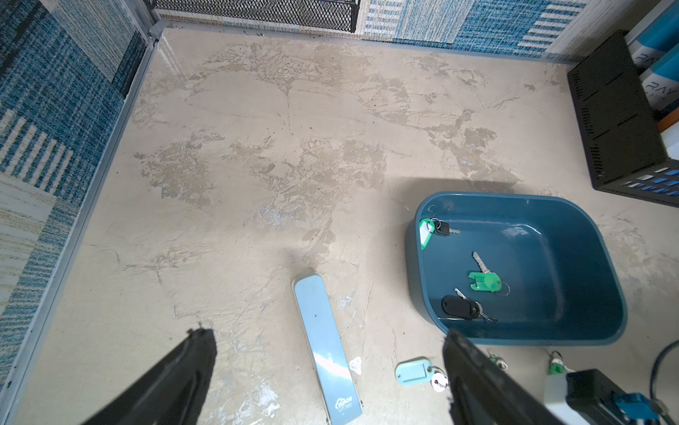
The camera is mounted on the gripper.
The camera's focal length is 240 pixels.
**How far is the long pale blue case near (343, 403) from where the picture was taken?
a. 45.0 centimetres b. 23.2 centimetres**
b. 23.2 centimetres

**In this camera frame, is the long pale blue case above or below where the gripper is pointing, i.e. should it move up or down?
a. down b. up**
a. down

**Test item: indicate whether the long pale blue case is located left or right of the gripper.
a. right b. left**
a. right

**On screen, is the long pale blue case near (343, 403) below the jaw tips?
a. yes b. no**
a. yes

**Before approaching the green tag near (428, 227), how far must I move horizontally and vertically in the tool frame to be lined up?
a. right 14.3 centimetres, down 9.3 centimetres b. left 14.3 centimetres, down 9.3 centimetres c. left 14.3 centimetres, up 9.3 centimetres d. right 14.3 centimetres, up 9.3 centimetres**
a. right 14.3 centimetres, down 9.3 centimetres

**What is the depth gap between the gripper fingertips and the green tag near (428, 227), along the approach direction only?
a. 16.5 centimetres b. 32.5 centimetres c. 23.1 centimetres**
c. 23.1 centimetres

